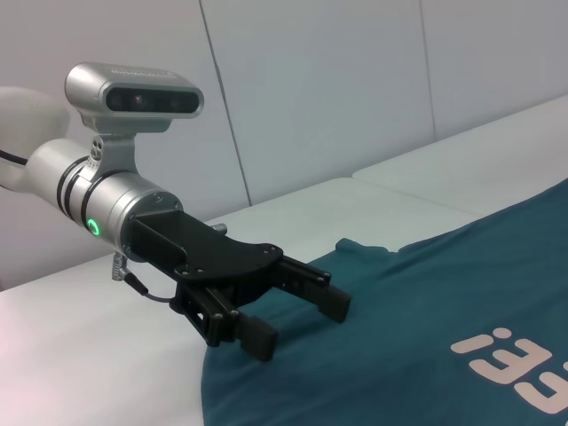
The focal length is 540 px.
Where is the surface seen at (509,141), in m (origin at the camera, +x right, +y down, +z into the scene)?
(0.372, -0.123, 0.915)

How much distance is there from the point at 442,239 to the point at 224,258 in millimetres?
339

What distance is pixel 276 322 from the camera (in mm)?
513

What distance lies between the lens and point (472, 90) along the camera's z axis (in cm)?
103.3

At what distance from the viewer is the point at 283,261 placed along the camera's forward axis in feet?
1.228

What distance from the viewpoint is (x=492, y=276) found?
515 mm

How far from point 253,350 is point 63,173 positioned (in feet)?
0.662

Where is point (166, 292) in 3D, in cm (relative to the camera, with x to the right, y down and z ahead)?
(-14.8, 9.4, 64.8)

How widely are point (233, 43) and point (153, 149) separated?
0.684 ft

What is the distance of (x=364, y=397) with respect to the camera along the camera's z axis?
395mm

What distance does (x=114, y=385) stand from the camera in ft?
1.586

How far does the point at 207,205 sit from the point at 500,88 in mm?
616

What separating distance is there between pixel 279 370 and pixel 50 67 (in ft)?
1.830

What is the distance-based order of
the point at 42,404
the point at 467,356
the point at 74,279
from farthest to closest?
the point at 74,279, the point at 42,404, the point at 467,356

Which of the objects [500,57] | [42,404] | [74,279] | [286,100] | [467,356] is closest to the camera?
[467,356]

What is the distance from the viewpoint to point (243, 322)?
312 mm

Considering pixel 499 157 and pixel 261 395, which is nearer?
pixel 261 395

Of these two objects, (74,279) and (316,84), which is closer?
(74,279)

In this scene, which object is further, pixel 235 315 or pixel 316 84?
pixel 316 84

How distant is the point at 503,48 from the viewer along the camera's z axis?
1033mm

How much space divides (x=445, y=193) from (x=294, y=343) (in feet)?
1.237

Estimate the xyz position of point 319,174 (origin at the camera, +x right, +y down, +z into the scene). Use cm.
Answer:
(5.4, -7.2, 96.0)

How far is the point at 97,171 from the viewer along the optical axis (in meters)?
0.389
